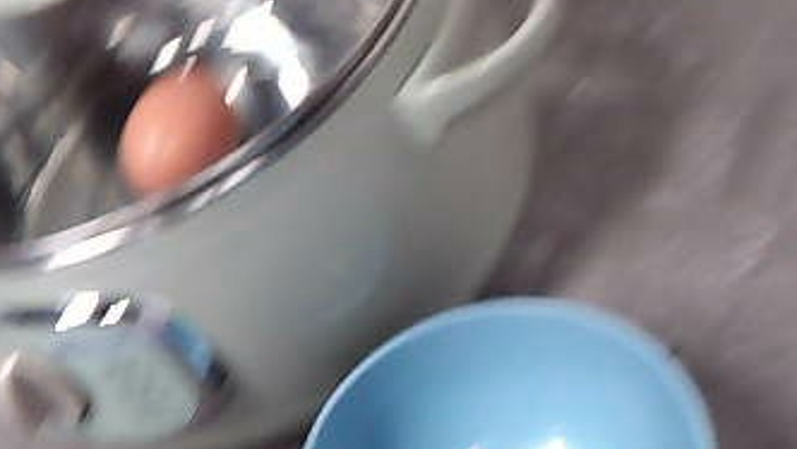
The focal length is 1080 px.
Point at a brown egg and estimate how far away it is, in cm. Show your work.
Position in the image: (181, 126)
Edge pixels: (122, 157), (222, 101)
Apparent size = √((222 − 122)² + (157 − 101)²) = 115 px
Physical size ≈ 4.5 cm
Distance = focal length × physical size / apparent size = 1080 × 4.5 / 115 = 42.3 cm
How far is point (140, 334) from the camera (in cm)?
33.3
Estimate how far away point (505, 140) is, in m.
0.373
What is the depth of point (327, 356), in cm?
36.2
